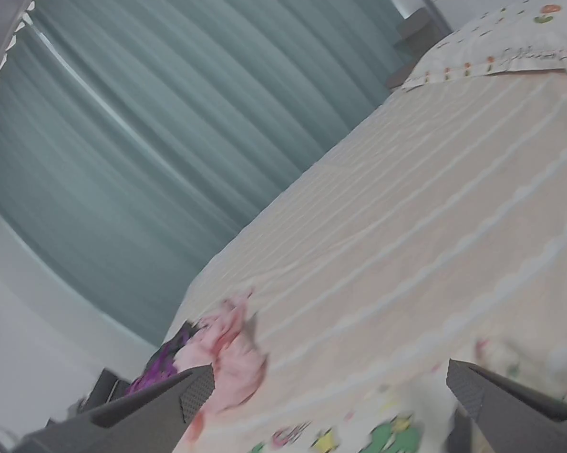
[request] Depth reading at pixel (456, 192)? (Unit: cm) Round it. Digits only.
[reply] 28
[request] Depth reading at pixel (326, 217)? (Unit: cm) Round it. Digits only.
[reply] 57
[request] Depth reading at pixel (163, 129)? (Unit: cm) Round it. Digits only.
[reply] 140
